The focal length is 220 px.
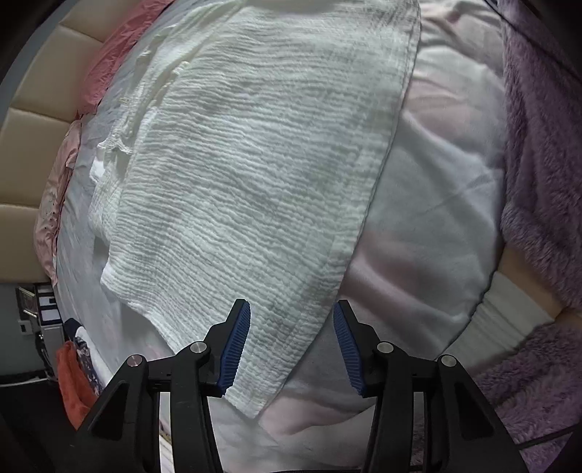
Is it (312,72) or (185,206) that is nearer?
(312,72)

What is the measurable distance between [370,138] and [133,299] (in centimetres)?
28.1

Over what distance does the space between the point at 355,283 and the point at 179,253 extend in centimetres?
15.7

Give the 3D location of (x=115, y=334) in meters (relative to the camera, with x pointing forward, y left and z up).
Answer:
(0.272, 0.301, -0.152)

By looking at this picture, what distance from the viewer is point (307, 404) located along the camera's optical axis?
152mm

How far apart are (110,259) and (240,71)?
10.46 inches

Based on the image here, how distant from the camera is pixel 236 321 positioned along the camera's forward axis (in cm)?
9.6

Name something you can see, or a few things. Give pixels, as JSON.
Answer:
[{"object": "purple fleecy sleeve", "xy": [538, 182]}]

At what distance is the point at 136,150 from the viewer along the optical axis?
0.675 ft

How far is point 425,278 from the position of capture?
126mm

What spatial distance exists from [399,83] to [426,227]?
114mm

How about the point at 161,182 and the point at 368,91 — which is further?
the point at 161,182

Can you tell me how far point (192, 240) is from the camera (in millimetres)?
186

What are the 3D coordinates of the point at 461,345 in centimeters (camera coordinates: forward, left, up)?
(11.3, -12.2, -7.1)

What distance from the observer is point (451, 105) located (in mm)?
112

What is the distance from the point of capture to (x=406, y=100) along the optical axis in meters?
0.13

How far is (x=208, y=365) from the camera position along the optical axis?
68 millimetres

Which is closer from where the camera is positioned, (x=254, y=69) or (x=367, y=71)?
(x=367, y=71)
